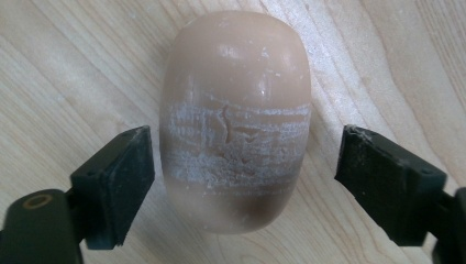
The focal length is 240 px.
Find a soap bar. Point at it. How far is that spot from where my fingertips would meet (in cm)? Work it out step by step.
Where the fingertips would meet: pixel (251, 145), depth ≈ 11.2 cm
Soap bar: pixel (235, 102), depth ≈ 6.9 cm
Ahead = object depth - fingertip depth = 6.9 - 11.2 = -4.3 cm
Right of the fingertips ≈ -0.8 cm
Down from the fingertips ≈ -1.5 cm
Total distance = √(ahead² + right² + down²) = √((-4.3)² + (-0.8)² + (-1.5)²) = 4.6 cm
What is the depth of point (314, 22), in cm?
9.5
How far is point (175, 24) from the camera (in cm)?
9.6
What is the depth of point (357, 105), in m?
0.105
